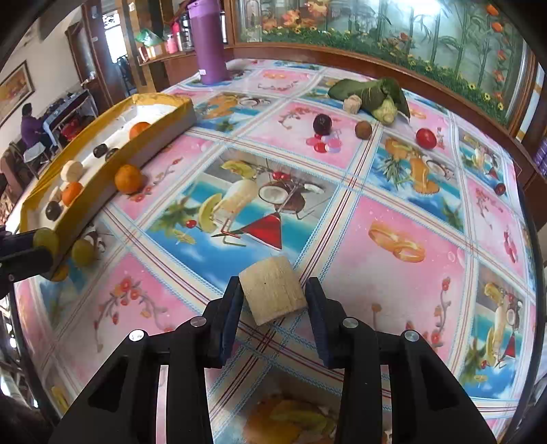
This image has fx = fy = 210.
1. Identify the one closer to the camera: the surface at column 283, row 142 or the surface at column 349, row 303.
The surface at column 349, row 303
2. Estimate depth: the surface at column 225, row 129.
9.5 inches
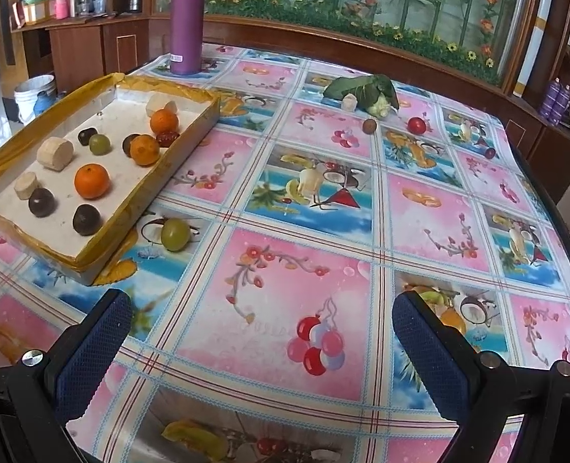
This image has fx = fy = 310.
3. Identify the one closer to the camera: the surface at column 336, row 371 or the surface at column 86, row 157.
The surface at column 336, row 371
4. Estimate depth: the surface at column 267, row 317.
8.5 inches
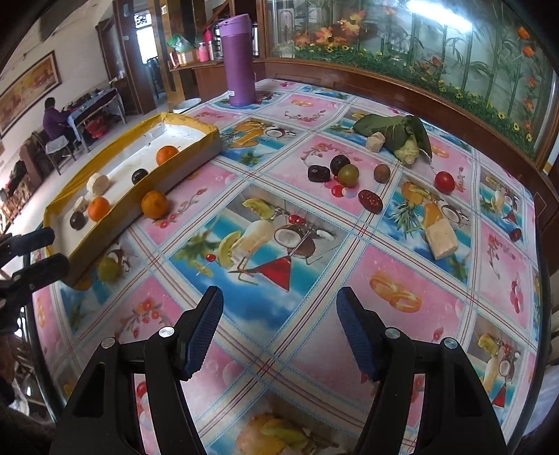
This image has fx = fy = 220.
5. Identify the one closer to the camera: the surface at column 217, row 357 or the surface at column 216, row 93.
The surface at column 217, row 357
6. Estimate depth: the surface at column 333, row 61.
35.4 inches
